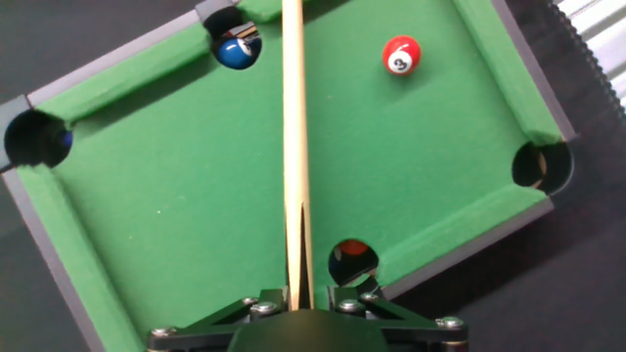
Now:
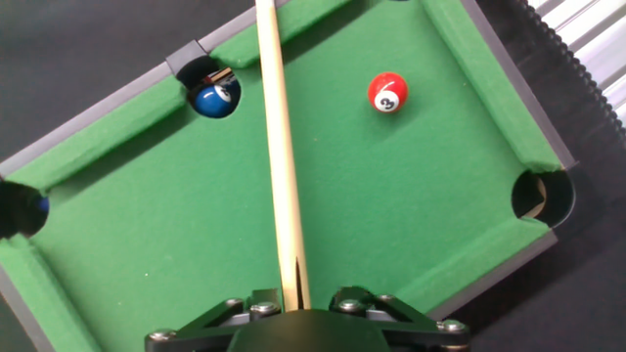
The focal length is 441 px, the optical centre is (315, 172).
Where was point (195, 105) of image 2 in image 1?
[217, 55]
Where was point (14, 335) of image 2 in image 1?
[24, 268]
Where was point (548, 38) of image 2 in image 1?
[558, 21]
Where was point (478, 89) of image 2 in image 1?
[488, 58]
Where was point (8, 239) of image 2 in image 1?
[32, 166]
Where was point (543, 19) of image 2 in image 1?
[555, 3]
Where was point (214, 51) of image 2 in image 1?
[241, 3]
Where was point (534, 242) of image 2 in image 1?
[531, 207]
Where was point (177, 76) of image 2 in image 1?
[204, 24]
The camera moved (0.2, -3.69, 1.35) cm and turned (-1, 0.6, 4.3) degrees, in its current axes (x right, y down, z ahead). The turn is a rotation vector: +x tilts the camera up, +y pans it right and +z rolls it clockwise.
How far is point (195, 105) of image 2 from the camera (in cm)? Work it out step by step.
In image 1: (217, 55)
Lens distortion: small
Without the rotation = (217, 55) rotated by (1, -0.6, -4.3) degrees = (203, 54)
Parallax in y = 54 - 105 = -51 px
Pixels from centre = 54 - 172 = -118 px
Depth = (focal length * move down - pixels from centre * move ahead) / parallax = (441 * (-3.69) - (-118) * 1.35) / (-51) = (-1627.29 - (-159.3)) / (-51) = -1467.99 / (-51) = 28.8 cm
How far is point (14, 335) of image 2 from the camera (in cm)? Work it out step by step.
In image 1: (24, 268)
Lens distortion: small
Without the rotation = (24, 268) rotated by (1, -0.6, -4.3) degrees = (26, 282)
Parallax in y = 282 - 335 = -53 px
Pixels from centre = 282 - 172 = 110 px
Depth = (focal length * move down - pixels from centre * move ahead) / parallax = (441 * (-3.69) - 110 * 1.35) / (-53) = (-1627.29 - 148.5) / (-53) = -1775.79 / (-53) = 33.5 cm
